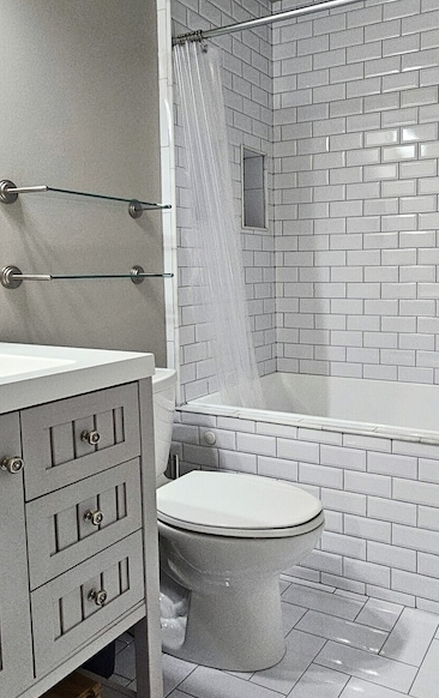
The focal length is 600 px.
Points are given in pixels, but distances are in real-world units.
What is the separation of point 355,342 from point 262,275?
61cm

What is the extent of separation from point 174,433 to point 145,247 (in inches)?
30.7

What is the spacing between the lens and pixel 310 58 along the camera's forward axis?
3.03 m

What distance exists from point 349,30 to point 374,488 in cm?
224

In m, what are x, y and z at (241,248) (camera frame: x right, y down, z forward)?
(0.11, -0.46, 2.72)

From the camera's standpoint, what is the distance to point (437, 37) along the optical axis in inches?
105

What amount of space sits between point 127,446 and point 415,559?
1176 mm

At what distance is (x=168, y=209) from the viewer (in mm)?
2403

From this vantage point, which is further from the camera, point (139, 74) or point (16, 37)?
point (139, 74)

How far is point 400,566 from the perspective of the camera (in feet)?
6.73

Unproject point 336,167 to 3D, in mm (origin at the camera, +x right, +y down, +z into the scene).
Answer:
(611, -950, 3032)

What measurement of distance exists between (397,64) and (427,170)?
55 cm

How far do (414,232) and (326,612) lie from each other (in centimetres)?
176

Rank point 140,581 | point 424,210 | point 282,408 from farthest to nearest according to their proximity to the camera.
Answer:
point 282,408 > point 424,210 > point 140,581

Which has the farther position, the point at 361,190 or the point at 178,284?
the point at 361,190

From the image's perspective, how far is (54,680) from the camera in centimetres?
126

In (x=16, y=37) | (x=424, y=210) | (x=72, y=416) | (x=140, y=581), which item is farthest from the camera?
(x=424, y=210)

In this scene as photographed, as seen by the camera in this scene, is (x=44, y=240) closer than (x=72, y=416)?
No

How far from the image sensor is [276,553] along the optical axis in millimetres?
1630

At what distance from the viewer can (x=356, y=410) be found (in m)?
3.09

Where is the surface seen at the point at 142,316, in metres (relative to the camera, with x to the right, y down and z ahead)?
(-0.29, -0.13, 2.33)

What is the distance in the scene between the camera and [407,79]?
9.09ft

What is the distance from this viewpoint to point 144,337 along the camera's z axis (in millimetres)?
2347
